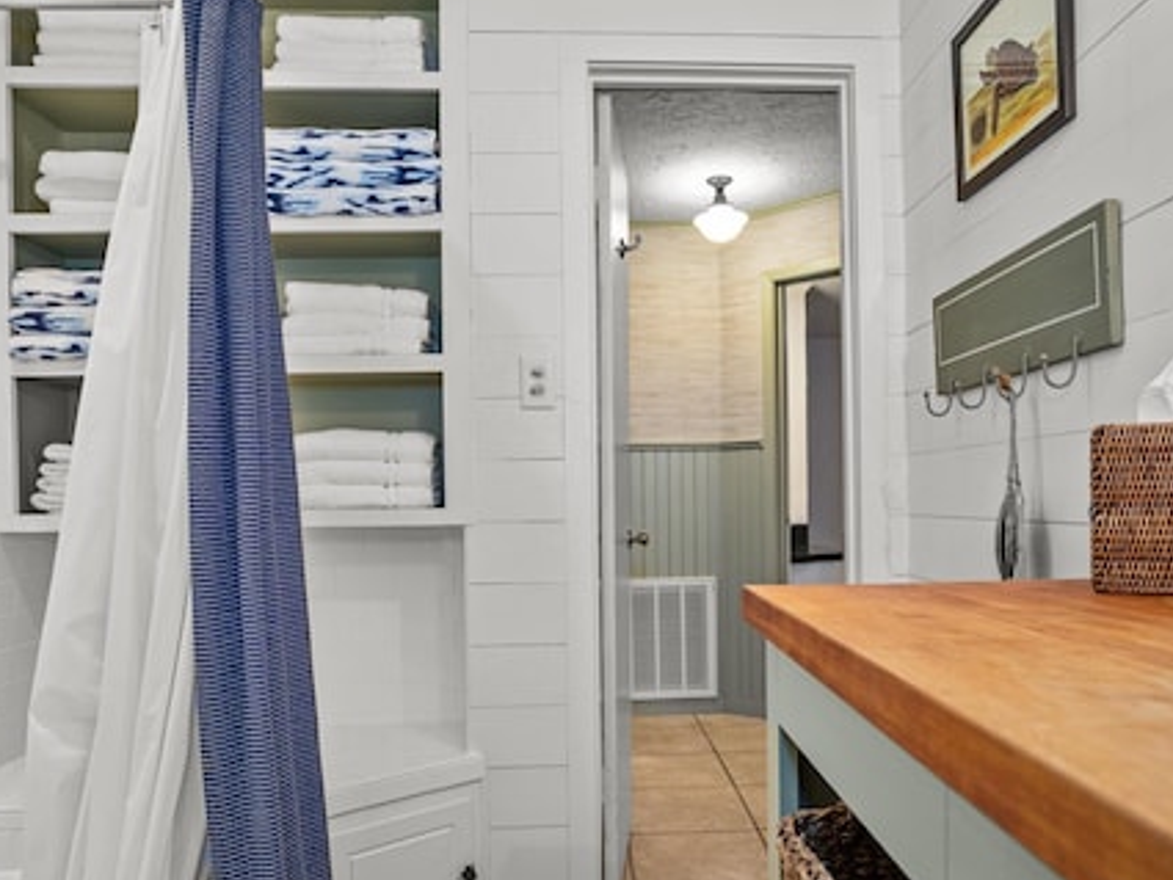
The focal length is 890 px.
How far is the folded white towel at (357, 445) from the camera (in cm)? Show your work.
Edges: (294, 444), (436, 446)
Physical size ≈ 33.9 cm
Apparent size = √((436 − 294)² + (446 − 444)²) = 142 px
Depth = focal length × physical size ÷ apparent size = 890 × 33.9 ÷ 142 = 212.5 cm
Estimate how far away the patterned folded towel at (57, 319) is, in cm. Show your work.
Edges: (9, 320), (93, 320)
Physical size ≈ 19.5 cm
Apparent size = 93 − 9 = 84 px
Depth = focal length × physical size ÷ apparent size = 890 × 19.5 ÷ 84 = 206.6 cm
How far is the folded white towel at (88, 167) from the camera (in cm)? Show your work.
Edges: (38, 163), (125, 167)
Physical size ≈ 20.2 cm
Apparent size = √((125 − 38)² + (167 − 163)²) = 87 px
Depth = focal length × physical size ÷ apparent size = 890 × 20.2 ÷ 87 = 206.6 cm
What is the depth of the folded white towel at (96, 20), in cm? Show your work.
Edges: (37, 18), (151, 19)
Physical size ≈ 27.0 cm
Apparent size = √((151 − 37)² + (19 − 18)²) = 114 px
Depth = focal length × physical size ÷ apparent size = 890 × 27.0 ÷ 114 = 210.8 cm
